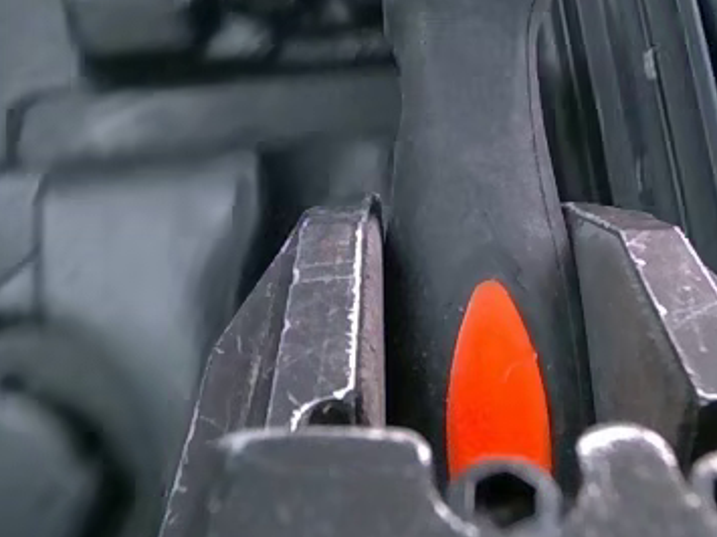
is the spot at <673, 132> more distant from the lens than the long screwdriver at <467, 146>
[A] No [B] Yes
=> [B]
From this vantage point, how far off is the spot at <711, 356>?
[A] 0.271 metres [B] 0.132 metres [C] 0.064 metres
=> [C]
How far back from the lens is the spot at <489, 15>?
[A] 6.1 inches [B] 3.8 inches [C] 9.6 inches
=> [B]
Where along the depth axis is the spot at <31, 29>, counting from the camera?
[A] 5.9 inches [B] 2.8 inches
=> [A]
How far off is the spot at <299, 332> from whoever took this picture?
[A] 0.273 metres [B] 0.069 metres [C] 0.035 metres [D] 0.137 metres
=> [B]
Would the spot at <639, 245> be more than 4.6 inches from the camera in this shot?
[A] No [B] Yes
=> [A]
